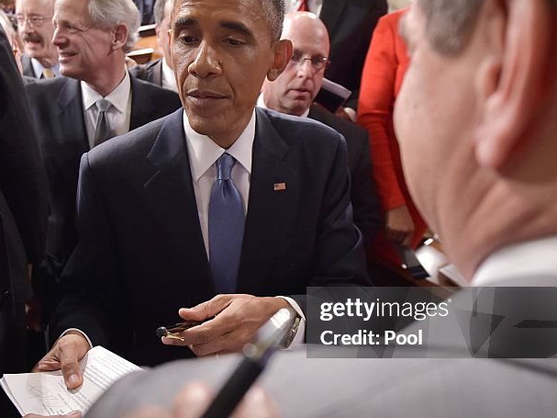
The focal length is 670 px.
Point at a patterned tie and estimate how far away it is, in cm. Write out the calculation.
Pixel: (225, 228)
Edges: (225, 152), (225, 292)
Size in pixels = 292 - 152 = 140 px
Real size ~ 29.4 cm
Depth = focal length * real size / size in pixels = 670 * 29.4 / 140 = 140.7 cm
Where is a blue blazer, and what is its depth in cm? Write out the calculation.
Pixel: (170, 243)
Edges: (62, 275), (347, 185)
Size in pixels = sqrt((347 - 62)**2 + (275 - 185)**2) = 299 px
Real size ~ 63.7 cm
Depth = focal length * real size / size in pixels = 670 * 63.7 / 299 = 142.7 cm
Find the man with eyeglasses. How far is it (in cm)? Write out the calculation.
Pixel: (303, 105)
Edges: (284, 17), (376, 232)
Size in pixels = sqrt((376 - 284)**2 + (232 - 17)**2) = 234 px
Real size ~ 69.7 cm
Depth = focal length * real size / size in pixels = 670 * 69.7 / 234 = 199.6 cm
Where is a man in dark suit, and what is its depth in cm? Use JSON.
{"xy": [208, 195], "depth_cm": 142.0}
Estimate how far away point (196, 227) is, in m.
1.37
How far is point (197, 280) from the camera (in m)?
1.39
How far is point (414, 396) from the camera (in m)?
0.57
